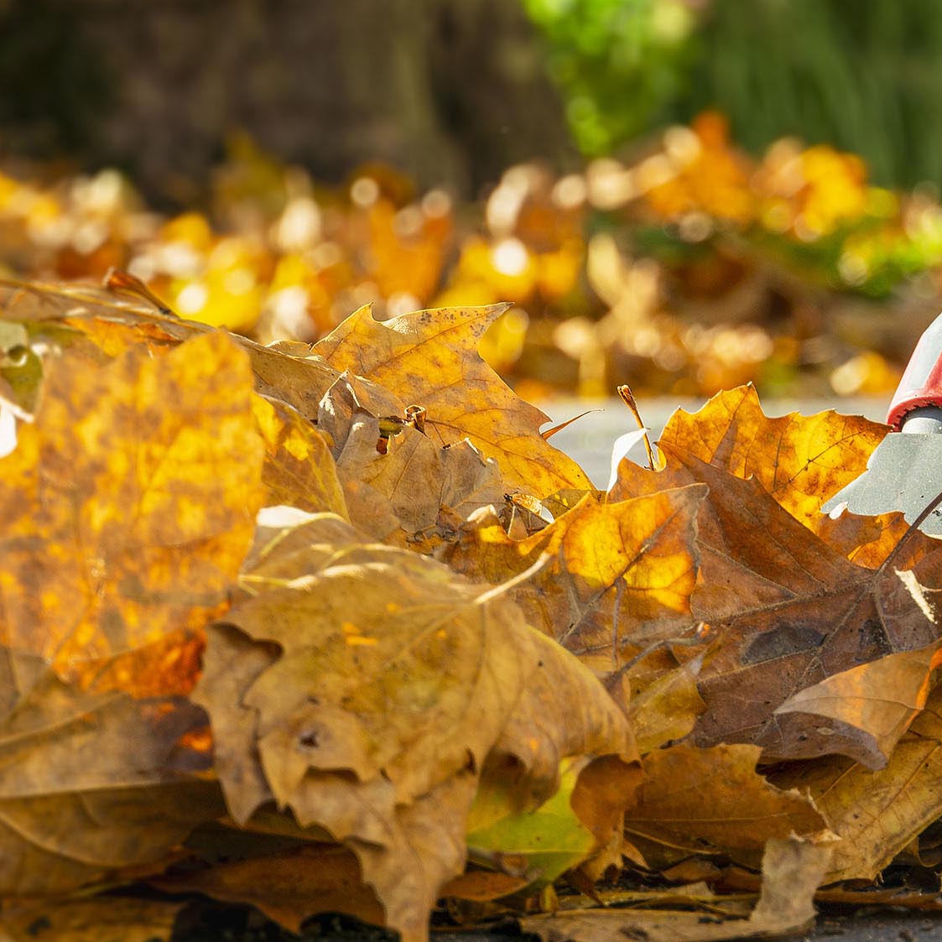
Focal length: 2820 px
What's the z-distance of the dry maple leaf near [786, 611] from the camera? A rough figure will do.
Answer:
around 40 in
